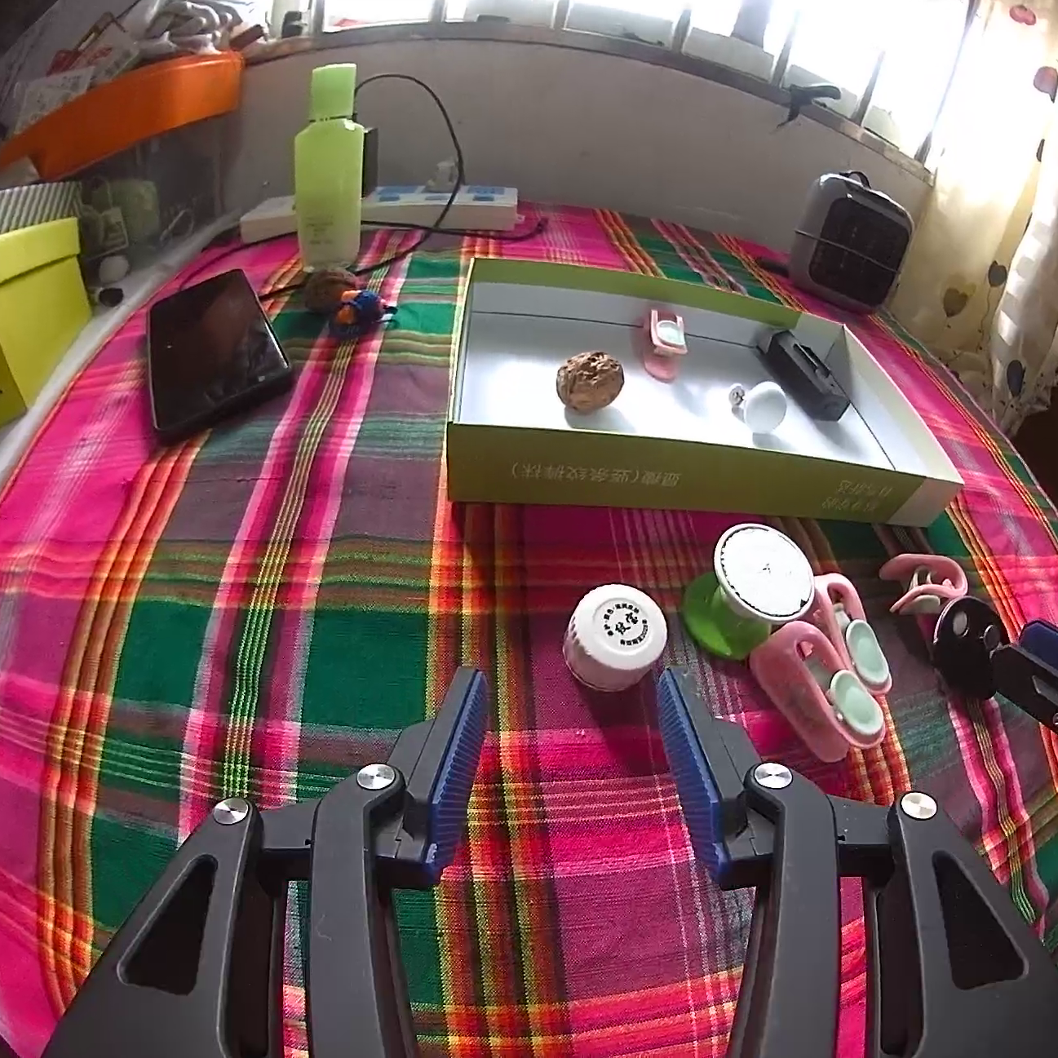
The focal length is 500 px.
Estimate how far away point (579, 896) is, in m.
0.107
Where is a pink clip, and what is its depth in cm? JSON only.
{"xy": [796, 666], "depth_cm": 13.6}
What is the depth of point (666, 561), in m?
0.176
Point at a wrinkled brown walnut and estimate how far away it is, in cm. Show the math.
Pixel: (592, 378)
Edges: (556, 389), (623, 372)
Span in the image = √((623 − 556)² + (389 − 372)²) = 69 px
Real span ≈ 2.9 cm
Distance = focal length × real span ÷ span in the image = 500 × 2.9 ÷ 69 = 21.0 cm
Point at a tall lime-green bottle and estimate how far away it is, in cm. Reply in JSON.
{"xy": [320, 235], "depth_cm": 25.8}
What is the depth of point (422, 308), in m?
0.254
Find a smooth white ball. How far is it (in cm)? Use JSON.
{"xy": [764, 400], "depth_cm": 21.6}
